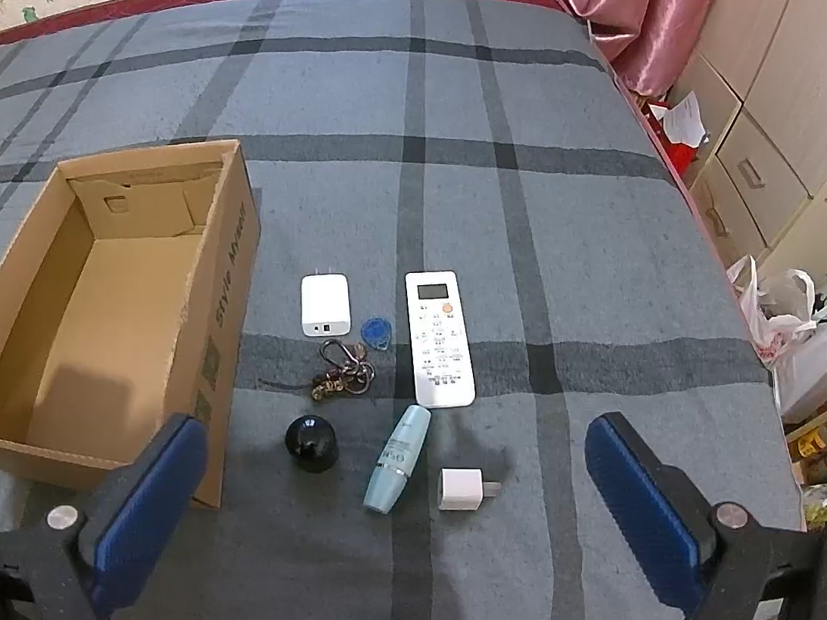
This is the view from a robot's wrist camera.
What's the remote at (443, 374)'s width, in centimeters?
Around 4.7 centimeters across.
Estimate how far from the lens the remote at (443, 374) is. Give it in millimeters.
About 369 millimeters.
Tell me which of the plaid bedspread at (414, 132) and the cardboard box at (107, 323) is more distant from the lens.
The farther one is the plaid bedspread.
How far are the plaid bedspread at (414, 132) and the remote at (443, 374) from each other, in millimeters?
It comes to 349 millimeters.
